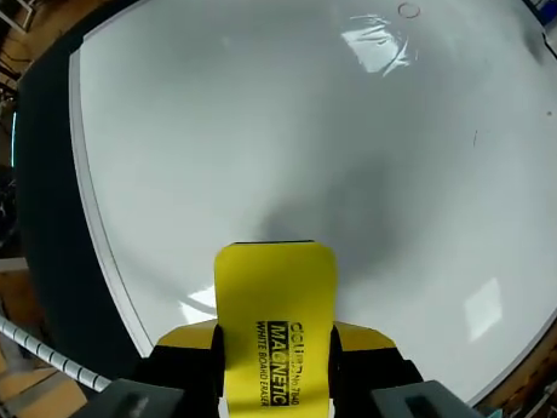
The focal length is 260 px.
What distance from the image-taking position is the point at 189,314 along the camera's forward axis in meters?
0.169

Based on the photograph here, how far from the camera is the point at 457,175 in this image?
0.579 feet

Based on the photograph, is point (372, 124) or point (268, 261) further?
point (372, 124)

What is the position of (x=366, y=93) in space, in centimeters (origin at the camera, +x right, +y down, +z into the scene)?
(7.1, -9.3, 18.3)

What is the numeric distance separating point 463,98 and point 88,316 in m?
0.406

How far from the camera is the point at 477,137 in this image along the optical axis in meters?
0.179

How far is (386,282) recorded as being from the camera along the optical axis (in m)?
0.170

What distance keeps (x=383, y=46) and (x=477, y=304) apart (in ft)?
0.823

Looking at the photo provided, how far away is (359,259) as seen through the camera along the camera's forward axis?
17.2 centimetres

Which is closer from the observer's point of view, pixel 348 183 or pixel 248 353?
pixel 248 353

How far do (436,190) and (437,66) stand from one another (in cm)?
13.0

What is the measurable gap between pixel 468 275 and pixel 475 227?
0.042 m

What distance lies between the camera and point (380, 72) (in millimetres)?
185

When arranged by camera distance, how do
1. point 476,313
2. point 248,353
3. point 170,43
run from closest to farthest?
point 248,353
point 476,313
point 170,43

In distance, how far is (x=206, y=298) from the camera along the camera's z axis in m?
0.170

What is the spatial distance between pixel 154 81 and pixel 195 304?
0.189 m

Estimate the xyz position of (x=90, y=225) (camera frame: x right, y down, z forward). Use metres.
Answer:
(-0.161, 0.014, 0.175)

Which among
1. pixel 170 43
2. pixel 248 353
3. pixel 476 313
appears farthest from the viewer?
pixel 170 43

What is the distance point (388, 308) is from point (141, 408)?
17.4 centimetres

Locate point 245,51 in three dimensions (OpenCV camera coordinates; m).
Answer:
(-0.028, -0.135, 0.187)

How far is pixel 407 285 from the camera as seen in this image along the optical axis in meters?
0.170

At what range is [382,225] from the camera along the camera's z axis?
0.569 ft
